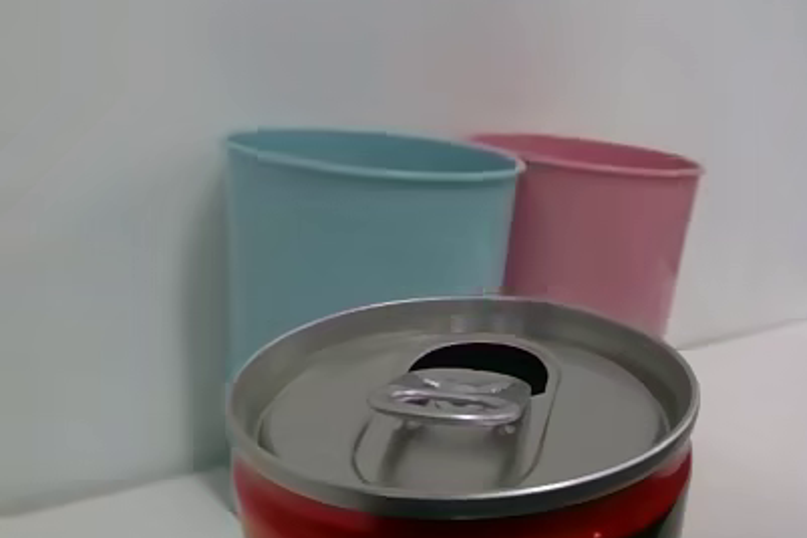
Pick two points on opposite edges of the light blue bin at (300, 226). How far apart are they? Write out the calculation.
True span ≈ 14.6 cm
Opposite edges: (230, 251), (506, 251)
Span in pixels = 506 - 230 = 276 px
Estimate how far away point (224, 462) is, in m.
0.54
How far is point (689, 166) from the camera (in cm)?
55.4
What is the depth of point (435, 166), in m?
0.50
